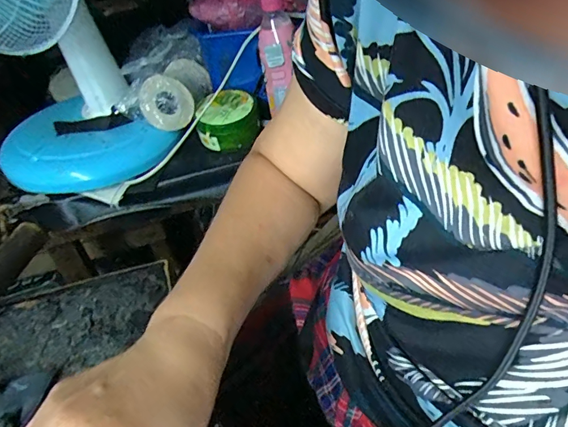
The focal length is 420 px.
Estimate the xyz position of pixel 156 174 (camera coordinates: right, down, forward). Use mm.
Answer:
(-197, -60, 645)

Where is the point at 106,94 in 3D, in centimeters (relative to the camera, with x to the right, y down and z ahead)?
(-30.5, -20.4, 72.0)

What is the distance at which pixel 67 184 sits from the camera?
0.633m

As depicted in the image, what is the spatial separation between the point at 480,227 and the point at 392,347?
0.129 meters

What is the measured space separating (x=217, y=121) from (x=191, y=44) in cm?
17.0

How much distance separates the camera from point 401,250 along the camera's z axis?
0.760ft

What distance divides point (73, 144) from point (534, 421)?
0.667m

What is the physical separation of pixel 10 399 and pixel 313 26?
321 millimetres

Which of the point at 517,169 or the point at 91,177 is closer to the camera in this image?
the point at 517,169

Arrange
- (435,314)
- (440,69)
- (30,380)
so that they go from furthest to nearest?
(30,380), (435,314), (440,69)

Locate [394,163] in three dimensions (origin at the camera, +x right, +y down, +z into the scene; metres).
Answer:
(0.060, -0.027, 0.227)

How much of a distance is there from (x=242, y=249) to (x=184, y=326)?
7.7 cm

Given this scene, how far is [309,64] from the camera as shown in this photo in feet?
0.919

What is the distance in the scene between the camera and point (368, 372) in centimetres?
31.5

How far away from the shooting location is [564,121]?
0.517 feet

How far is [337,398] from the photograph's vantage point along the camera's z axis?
357 millimetres

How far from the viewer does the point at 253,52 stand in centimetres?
64.9

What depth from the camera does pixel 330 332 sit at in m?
0.355

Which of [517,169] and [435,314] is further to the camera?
[435,314]

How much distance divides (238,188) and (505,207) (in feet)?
0.732

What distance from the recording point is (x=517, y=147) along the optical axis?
6.91 inches

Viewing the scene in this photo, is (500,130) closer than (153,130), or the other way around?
(500,130)

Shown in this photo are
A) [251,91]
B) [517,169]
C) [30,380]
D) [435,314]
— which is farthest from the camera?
[251,91]
